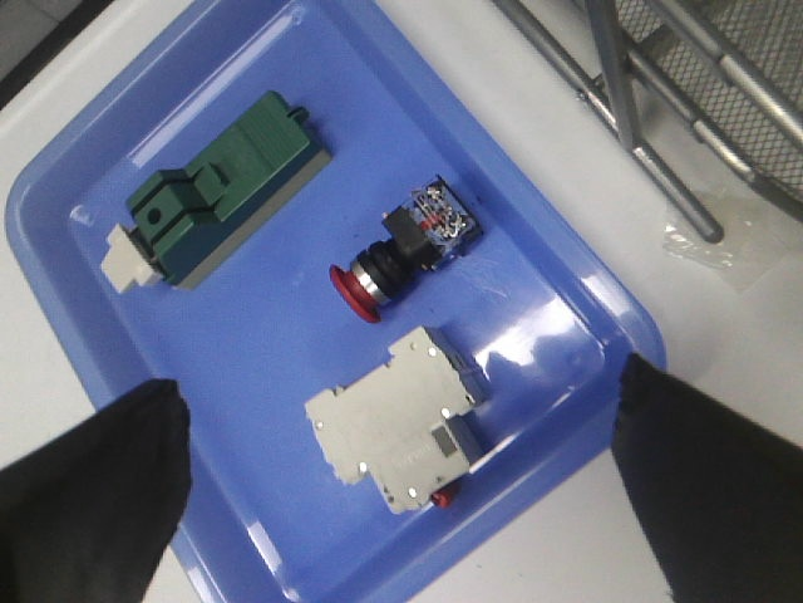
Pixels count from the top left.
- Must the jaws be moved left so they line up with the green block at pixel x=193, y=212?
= yes
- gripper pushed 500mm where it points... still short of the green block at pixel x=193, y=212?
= no
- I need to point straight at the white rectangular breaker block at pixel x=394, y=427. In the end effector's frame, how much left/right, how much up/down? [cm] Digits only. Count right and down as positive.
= [-0.1, 8.9]
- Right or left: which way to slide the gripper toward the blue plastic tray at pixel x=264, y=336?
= left
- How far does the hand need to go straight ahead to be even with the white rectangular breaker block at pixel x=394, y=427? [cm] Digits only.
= 13.9
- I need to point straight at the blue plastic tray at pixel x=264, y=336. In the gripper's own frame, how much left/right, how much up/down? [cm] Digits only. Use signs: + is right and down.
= [-7.3, 7.8]
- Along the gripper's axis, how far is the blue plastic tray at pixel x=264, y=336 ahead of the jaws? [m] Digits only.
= 0.211
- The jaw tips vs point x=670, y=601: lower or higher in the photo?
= higher
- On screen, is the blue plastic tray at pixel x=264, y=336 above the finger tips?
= yes
